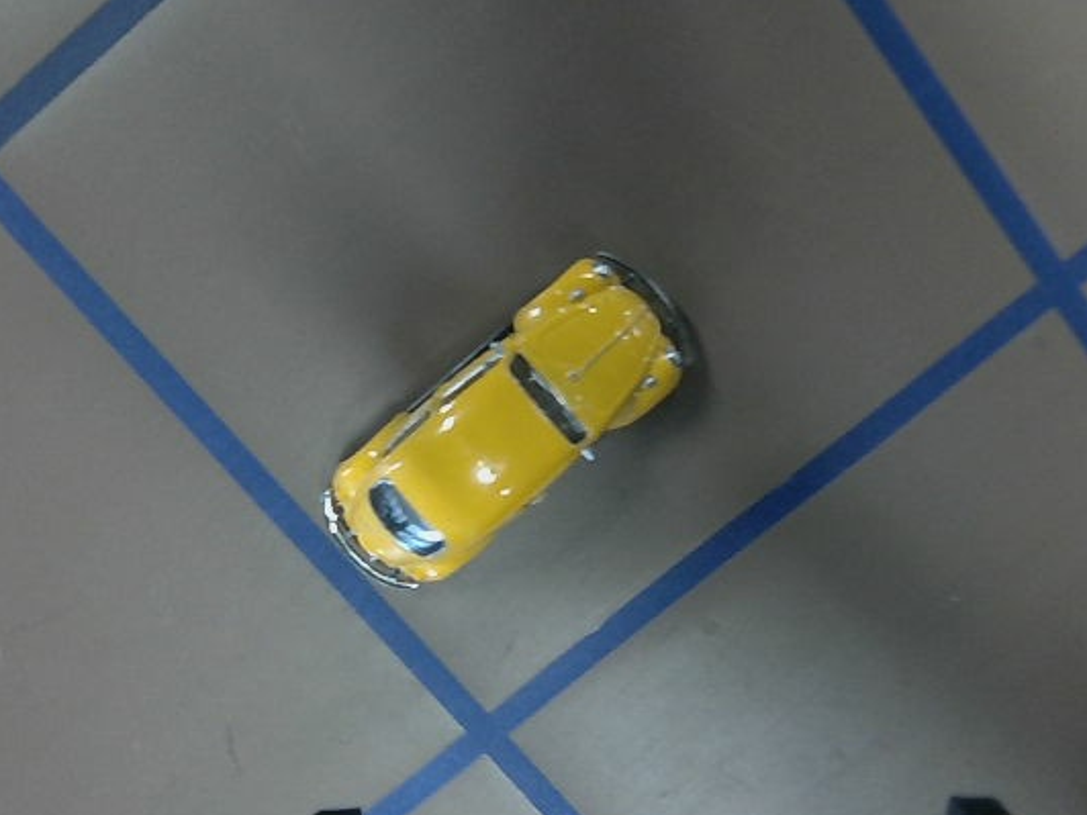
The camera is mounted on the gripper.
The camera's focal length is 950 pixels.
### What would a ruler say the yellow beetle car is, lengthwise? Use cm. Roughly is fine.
It's 13 cm long.

